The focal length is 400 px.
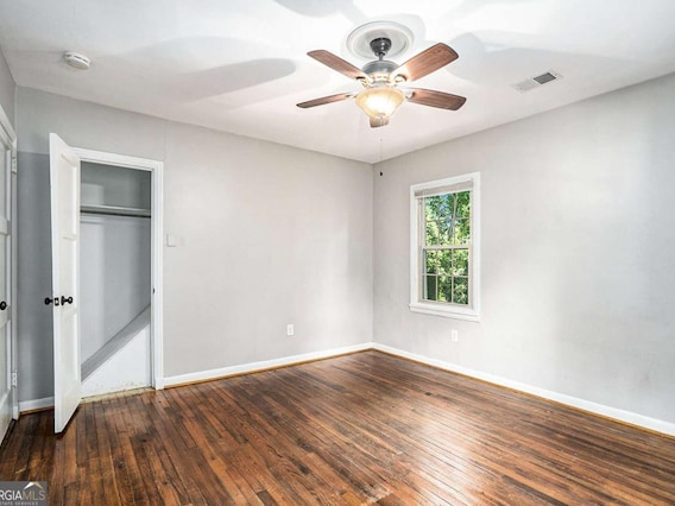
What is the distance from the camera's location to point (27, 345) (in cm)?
330

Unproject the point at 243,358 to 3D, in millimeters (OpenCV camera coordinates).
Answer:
(-1027, 1152, 4373)

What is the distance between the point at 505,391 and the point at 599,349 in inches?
37.2

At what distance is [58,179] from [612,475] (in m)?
4.14

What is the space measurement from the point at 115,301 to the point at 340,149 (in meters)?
3.12

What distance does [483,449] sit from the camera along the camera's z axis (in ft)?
8.50

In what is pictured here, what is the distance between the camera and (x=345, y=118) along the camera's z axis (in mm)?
3807

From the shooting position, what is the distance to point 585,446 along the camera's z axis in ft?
8.57

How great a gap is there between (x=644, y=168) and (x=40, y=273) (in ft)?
15.9

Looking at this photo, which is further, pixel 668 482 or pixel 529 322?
pixel 529 322

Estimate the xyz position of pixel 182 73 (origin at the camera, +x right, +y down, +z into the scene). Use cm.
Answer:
(-114, -133, 297)

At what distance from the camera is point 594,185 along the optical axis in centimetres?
320

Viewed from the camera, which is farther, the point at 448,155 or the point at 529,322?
the point at 448,155

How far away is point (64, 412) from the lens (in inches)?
117

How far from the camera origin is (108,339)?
14.7 feet

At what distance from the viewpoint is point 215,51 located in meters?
2.65

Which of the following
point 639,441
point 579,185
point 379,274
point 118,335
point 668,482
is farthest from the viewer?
point 379,274

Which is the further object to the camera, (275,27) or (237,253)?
(237,253)

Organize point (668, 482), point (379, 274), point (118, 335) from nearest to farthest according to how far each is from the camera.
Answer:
1. point (668, 482)
2. point (118, 335)
3. point (379, 274)

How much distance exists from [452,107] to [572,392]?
261 cm

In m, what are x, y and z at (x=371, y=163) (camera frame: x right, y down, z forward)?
(0.48, -1.25, 5.52)

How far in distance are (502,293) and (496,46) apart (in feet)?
7.61

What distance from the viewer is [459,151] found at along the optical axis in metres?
4.34
